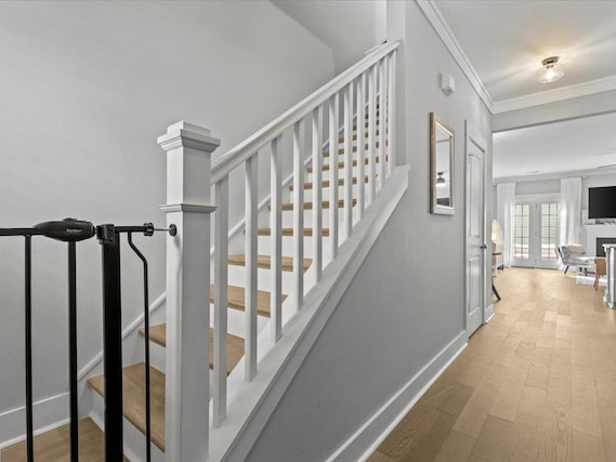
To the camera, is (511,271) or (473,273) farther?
(511,271)

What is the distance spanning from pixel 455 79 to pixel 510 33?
50 cm

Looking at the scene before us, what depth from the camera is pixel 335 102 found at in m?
1.55

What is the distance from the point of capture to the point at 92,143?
1.78 m

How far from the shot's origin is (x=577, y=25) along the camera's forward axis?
2749 millimetres

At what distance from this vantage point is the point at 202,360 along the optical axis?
3.27ft

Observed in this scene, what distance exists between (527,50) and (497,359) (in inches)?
108

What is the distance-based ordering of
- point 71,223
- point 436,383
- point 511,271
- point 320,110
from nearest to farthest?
point 71,223, point 320,110, point 436,383, point 511,271

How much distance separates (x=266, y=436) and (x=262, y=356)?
0.86ft

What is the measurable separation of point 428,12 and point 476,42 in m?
0.81

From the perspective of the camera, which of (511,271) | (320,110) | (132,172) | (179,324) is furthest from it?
(511,271)

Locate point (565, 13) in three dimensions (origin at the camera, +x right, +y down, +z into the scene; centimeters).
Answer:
(190, -161, 260)

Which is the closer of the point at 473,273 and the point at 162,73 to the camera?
the point at 162,73

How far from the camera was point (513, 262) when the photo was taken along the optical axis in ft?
34.3

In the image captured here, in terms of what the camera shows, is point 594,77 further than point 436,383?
Yes

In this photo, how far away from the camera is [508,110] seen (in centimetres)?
433

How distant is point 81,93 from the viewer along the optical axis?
1734mm

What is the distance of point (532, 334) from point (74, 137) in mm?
4358

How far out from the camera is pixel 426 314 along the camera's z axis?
8.13ft

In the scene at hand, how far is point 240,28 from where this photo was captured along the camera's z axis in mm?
2513

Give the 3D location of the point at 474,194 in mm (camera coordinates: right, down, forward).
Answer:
(1828, -405, 3820)

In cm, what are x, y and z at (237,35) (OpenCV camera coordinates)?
(-52, -145, 249)

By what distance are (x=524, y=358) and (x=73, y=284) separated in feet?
11.2
